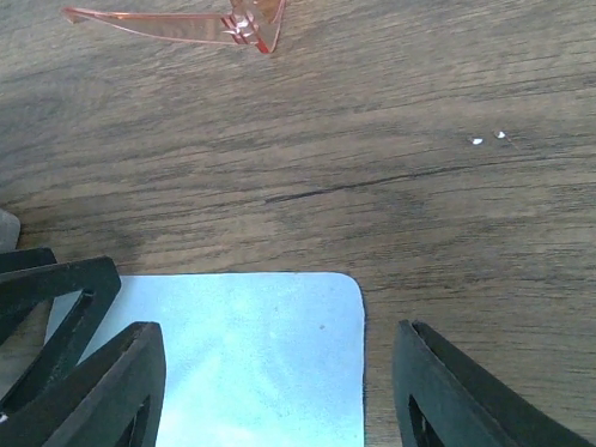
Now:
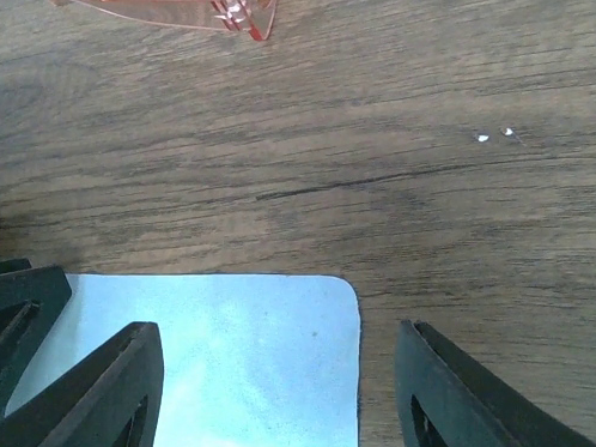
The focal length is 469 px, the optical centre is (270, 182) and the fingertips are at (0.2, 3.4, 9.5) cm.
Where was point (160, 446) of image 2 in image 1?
[180, 435]
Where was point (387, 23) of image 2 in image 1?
[386, 34]
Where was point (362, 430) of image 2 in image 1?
[367, 416]
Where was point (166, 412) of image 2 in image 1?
[184, 404]
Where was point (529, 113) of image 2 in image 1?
[520, 117]
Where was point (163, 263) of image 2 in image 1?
[178, 263]
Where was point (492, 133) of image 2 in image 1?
[486, 136]
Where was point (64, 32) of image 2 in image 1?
[80, 48]
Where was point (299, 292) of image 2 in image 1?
[307, 288]
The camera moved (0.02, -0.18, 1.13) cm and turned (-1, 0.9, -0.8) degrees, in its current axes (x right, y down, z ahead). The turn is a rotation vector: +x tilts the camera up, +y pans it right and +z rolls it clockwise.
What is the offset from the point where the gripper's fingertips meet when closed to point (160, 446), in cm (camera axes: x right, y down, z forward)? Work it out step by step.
In image 1: (180, 435)
Lens distortion: small
Corrected for the turn = (180, 435) rotated by (1, -0.9, 0.8) degrees = (170, 424)
Disparity in y = 424 − 446 = -22 px
Pixels from centre = 424 − 182 = 242 px
Depth = (focal length × move down − pixels from centre × move ahead) / disparity = (469 × (-0.18) − 242 × 1.13) / (-22) = (-84.42 − 273.46) / (-22) = -357.88 / (-22) = 16.3 cm
Right of the camera = (x − centre x) × depth / focal length = (160 − 270) × 16.3 / 469 = -3.8 cm
Down from the camera = (y − centre y) × depth / focal length = (446 − 182) × 16.3 / 469 = 9.2 cm
From the fingertips = (right, down, depth) − fingertips = (-3.8, 9.2, 16.3) − (0.2, 3.4, 9.5) = (-4.0, 5.8, 6.8) cm
Between the fingers? no
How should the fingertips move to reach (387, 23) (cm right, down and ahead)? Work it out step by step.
In image 1: (386, 34)
Lens distortion: small
Corrected for the turn = (386, 34) rotated by (1, -0.9, 0.8) degrees = (381, 27)
Disparity in x = 381 − 387 = -6 px, too small to triangulate
Estimated depth ≈ 18.5 cm
Right of the camera = (x − centre x) × depth / focal length = (387 − 270) × 18.5 / 469 = 4.6 cm
Down from the camera = (y − centre y) × depth / focal length = (23 − 182) × 18.5 / 469 = -6.3 cm
From the fingertips = (right, down, depth) − fingertips = (4.6, -6.3, 18.5) − (0.2, 3.4, 9.5) = (4.4, -9.7, 9.0) cm
Between the fingers? no
